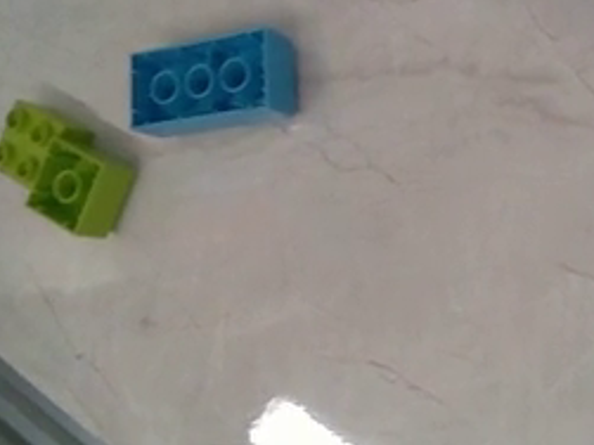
- If the blue lego @ (x=211, y=81) were nudged slightly leftward in the image, would it get farther sideways from the lime green lego @ (x=65, y=166)?
= no
- As the camera sees it, on which side, left or right, is the lime green lego @ (x=65, y=166) free to be touched without a sideways swipe also catching the blue lego @ (x=211, y=81)?
= left
